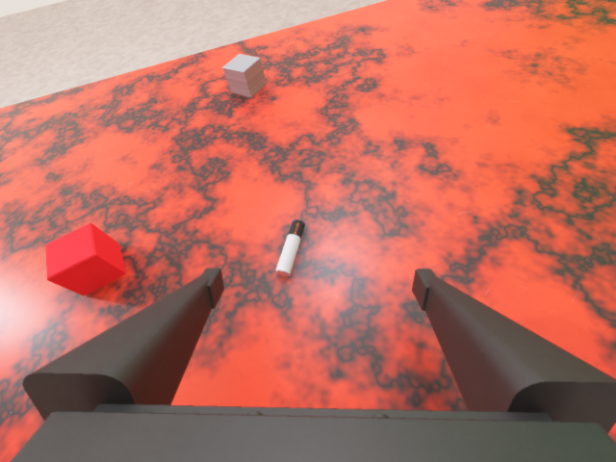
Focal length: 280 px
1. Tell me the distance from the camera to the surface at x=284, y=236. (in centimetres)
22.2
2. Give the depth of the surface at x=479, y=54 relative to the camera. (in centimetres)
32.8
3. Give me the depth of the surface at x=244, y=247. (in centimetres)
22.1
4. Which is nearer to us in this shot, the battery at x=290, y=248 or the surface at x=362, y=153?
battery at x=290, y=248
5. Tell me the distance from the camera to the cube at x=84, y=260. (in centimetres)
19.1
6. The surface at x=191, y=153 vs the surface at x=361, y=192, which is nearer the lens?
surface at x=361, y=192
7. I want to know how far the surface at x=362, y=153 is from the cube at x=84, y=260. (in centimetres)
23.5
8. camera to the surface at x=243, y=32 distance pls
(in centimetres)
217.2
